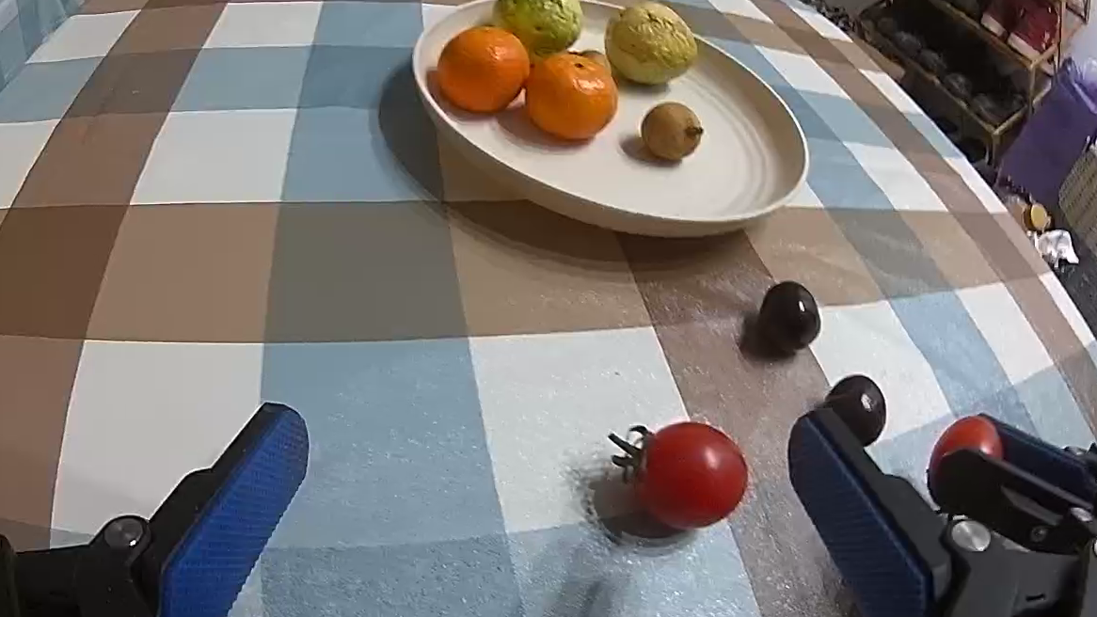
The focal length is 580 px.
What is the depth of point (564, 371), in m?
0.21
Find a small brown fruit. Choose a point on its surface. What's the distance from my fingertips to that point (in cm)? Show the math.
Where the fingertips would meet: pixel (546, 391), depth ≈ 13.1 cm
Small brown fruit: pixel (674, 134), depth ≈ 28.9 cm
Forward = object depth − fingertip depth = 28.9 − 13.1 = 15.8 cm
Right of the fingertips ≈ 6.5 cm
Down from the fingertips ≈ -9.0 cm
Distance = √(forward² + right² + down²) = √(15.8² + 6.5² + (-9.0)²) = 19.3 cm
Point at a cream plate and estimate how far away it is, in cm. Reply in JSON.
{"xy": [747, 167], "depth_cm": 31.9}
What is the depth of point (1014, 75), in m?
1.32
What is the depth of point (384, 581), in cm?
14.0
